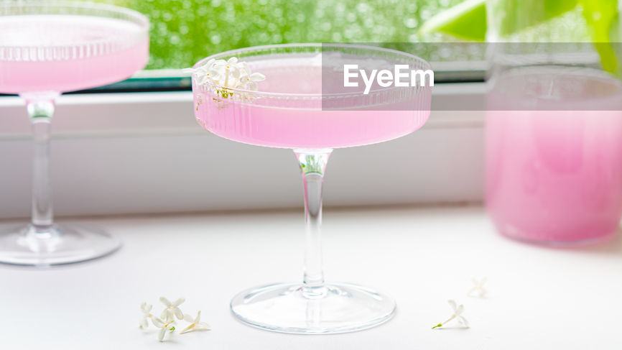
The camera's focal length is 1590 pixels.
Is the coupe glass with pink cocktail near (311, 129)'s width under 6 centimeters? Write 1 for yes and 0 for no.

0

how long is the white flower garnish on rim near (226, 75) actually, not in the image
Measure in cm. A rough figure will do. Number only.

4

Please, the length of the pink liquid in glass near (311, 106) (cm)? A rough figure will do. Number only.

11

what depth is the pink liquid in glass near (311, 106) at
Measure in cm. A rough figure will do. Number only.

71

